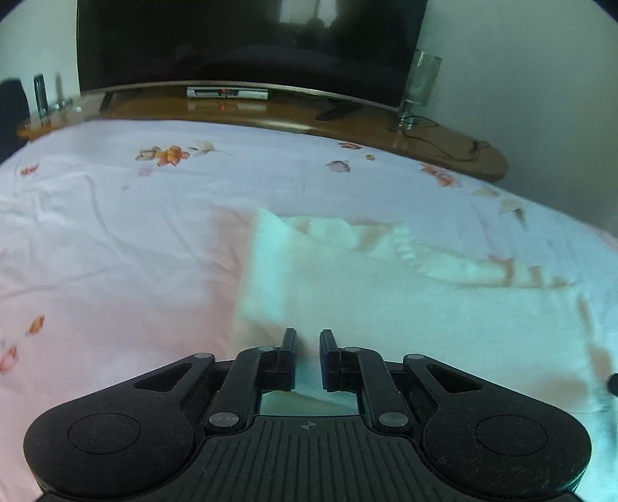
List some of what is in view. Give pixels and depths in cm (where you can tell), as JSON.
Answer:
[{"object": "clear glass vase", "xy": [423, 77]}, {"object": "remote", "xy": [333, 112], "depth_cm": 75.6}, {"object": "dark television", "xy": [247, 42], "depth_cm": 63.8}, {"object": "pale garment", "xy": [406, 309], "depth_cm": 20.6}, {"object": "curved wooden shelf", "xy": [270, 112], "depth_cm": 74.7}, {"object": "set-top box", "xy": [227, 92], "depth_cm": 76.4}]

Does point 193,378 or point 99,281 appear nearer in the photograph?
point 193,378

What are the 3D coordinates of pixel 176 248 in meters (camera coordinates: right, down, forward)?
(-0.109, -0.016, 0.218)

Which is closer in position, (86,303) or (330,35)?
(86,303)

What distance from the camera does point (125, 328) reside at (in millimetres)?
161

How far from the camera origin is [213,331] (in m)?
0.17

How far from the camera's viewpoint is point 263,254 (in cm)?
21.3

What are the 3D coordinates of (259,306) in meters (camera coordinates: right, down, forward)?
(-0.032, 0.025, 0.182)

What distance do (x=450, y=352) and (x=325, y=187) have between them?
21.8cm

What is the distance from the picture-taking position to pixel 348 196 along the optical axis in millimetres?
312

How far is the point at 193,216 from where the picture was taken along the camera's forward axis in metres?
0.25

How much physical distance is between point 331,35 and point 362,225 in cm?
69.0

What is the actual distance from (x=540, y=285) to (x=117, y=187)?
1.611 ft

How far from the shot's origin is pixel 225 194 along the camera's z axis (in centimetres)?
27.7

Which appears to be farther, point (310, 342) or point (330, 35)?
point (330, 35)

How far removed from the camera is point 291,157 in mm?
356

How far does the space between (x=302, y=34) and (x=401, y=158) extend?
546mm

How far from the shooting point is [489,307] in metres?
0.22
